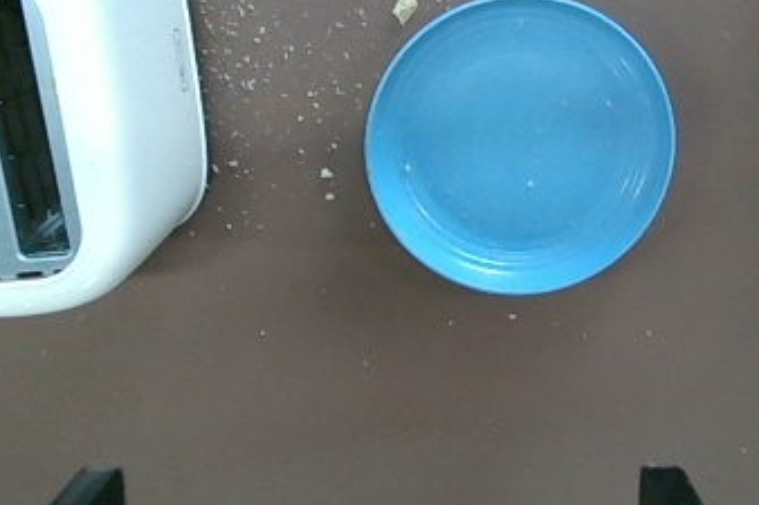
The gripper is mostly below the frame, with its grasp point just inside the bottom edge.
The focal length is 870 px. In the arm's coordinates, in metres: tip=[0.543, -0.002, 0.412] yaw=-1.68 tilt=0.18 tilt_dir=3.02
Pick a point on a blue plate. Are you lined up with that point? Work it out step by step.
Blue plate: at (519, 142)
Where the gripper would land: (426, 83)
Error right in the picture ≈ 0.061 m
Error up in the picture ≈ -0.042 m
Picture right, in the arm's axes = (cos(yaw), sin(yaw)) = (cos(-1.68), sin(-1.68)) = (-0.109, -0.994)
Picture up, in the arm's axes = (-sin(yaw), cos(yaw)) = (0.994, -0.109)
Move = error right · picture right + error up · picture up = 0.061 · (-0.109, -0.994) + (-0.042) · (0.994, -0.109) = (-0.048, -0.056) m
New position = tip + move = (0.543, -0.002) + (-0.048, -0.056) = (0.495, -0.058) m
Distance to move = √((-0.048)² + (-0.056)²) = 0.074 m
Lined up (within 0.02 m)? 0.074 ≥ 0.02, so no
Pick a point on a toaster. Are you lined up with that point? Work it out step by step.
Toaster: at (1, 3)
Where the gripper would land: (426, 83)
Error right in the picture ≈ -0.200 m
Error up in the picture ≈ 0.068 m
Picture right, in the arm's axes = (cos(yaw), sin(yaw)) = (cos(-1.68), sin(-1.68)) = (-0.109, -0.994)
Picture up, in the arm's axes = (-sin(yaw), cos(yaw)) = (0.994, -0.109)
Move = error right · picture right + error up · picture up = -0.200 · (-0.109, -0.994) + 0.068 · (0.994, -0.109) = (0.089, 0.191) m
New position = tip + move = (0.543, -0.002) + (0.089, 0.191) = (0.632, 0.189) m
Distance to move = √(0.089² + 0.191²) = 0.211 m
Lined up (within 0.02 m)? 0.211 ≥ 0.02, so no
